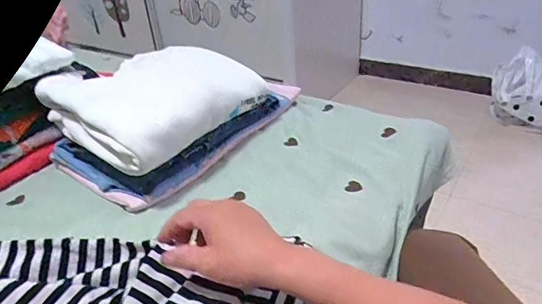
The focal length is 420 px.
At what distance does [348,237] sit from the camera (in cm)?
50.1

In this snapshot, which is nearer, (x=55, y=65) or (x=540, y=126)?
(x=55, y=65)

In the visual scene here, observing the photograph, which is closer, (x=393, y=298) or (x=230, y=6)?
(x=393, y=298)

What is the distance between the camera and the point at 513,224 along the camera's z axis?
122.7 cm

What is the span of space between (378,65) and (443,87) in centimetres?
32.2

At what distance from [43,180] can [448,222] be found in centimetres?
110.5

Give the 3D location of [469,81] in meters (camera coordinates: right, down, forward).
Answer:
(0.890, -0.316, 1.895)

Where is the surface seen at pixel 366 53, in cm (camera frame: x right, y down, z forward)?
(46.8, -48.0, 205.8)

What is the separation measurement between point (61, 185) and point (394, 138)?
507 mm

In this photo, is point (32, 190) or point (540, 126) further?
point (540, 126)

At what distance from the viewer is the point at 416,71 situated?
78.89 inches

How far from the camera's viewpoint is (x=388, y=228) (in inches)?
20.80

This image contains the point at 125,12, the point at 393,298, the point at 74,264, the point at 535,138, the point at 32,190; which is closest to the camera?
the point at 393,298

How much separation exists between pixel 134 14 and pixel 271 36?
0.660m

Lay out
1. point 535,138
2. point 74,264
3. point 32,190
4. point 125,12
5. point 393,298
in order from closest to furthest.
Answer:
point 393,298, point 74,264, point 32,190, point 535,138, point 125,12

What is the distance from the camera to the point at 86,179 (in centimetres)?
62.2

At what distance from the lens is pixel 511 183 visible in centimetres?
126.8

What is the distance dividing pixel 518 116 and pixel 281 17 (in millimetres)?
989

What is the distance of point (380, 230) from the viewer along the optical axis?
1.713 ft

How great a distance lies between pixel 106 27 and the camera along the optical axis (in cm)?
196.9

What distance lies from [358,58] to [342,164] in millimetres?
1588

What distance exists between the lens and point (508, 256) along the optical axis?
1274mm

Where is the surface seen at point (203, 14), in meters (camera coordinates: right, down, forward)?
(-0.276, -0.565, 1.728)
